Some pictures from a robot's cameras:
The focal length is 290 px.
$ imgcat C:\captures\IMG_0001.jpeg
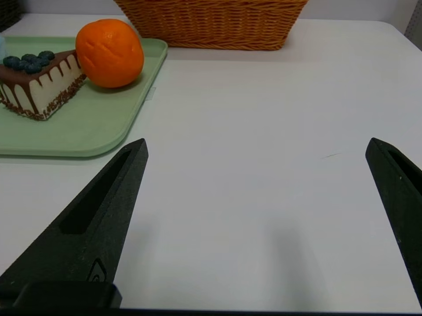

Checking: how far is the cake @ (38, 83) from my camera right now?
29.6 centimeters.
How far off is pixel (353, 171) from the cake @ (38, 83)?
31.5 centimeters.
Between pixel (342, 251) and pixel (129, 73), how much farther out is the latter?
14.7 centimeters.
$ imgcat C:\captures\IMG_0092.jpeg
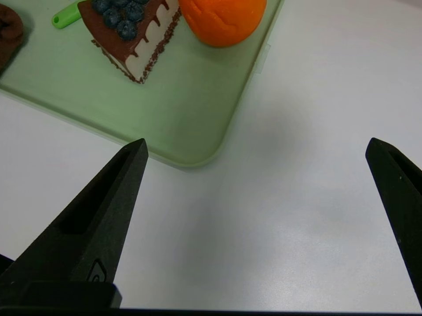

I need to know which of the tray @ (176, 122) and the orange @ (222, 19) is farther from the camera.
The tray.
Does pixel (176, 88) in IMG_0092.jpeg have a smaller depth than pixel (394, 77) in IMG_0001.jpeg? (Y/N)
Y.
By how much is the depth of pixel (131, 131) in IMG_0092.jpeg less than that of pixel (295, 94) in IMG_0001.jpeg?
6.7 centimeters.
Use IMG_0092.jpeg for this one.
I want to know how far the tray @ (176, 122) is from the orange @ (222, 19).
10.0 centimeters.
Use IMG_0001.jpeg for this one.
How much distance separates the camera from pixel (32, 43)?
47.0 centimeters.
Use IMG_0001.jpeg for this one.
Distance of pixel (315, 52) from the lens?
43.5 centimeters.
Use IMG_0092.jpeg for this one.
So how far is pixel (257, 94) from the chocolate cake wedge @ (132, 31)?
12.0 centimeters.
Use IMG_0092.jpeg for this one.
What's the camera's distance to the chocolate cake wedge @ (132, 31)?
23.4 centimeters.
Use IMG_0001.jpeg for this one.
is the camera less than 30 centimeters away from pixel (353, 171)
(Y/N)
Y.
